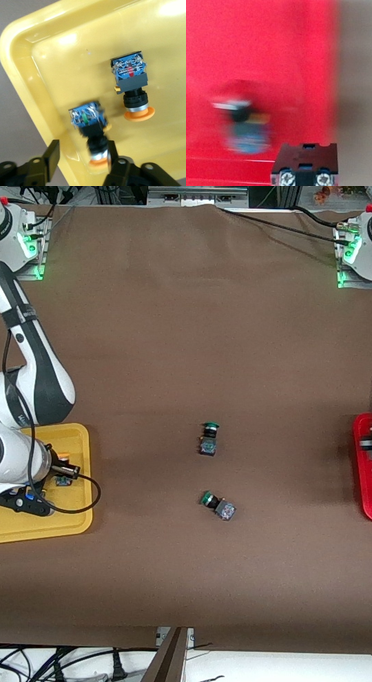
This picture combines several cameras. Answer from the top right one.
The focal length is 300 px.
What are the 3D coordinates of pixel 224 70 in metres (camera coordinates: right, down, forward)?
(-0.059, -0.024, 0.345)

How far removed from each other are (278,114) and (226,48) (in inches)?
3.64

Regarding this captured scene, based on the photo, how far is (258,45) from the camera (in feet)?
1.064

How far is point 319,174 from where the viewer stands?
0.432ft

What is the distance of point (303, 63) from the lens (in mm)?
322

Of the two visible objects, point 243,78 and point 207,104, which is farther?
point 207,104

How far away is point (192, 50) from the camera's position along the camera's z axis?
0.342m

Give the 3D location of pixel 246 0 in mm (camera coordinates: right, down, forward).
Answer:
(-30, -90, 307)

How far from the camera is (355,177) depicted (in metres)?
0.372

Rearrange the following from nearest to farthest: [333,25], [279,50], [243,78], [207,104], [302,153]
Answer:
[302,153] < [333,25] < [279,50] < [243,78] < [207,104]

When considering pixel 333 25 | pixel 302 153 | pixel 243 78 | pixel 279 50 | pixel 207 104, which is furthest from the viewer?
pixel 207 104

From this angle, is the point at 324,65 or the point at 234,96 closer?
the point at 324,65

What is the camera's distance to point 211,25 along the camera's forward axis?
0.326 m

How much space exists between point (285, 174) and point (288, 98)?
211 millimetres

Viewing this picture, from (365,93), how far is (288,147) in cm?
18.8

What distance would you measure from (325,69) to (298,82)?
4.1cm

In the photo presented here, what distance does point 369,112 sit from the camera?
13.02 inches

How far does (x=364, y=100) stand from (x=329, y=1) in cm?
11.3

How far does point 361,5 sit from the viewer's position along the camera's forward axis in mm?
286

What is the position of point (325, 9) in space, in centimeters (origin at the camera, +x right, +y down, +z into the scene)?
(4.5, -7.8, 28.3)

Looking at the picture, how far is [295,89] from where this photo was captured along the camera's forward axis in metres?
0.337

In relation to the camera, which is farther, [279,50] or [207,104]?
[207,104]
